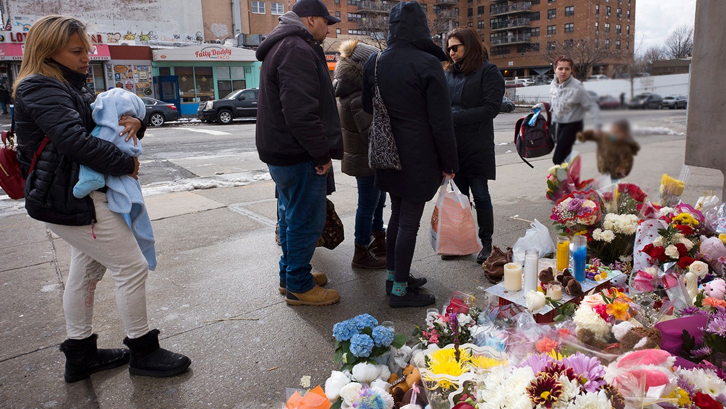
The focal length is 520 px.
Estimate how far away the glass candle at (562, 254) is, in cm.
312.1
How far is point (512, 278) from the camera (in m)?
2.91
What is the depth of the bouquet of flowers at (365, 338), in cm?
223.8
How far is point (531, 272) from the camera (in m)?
2.88
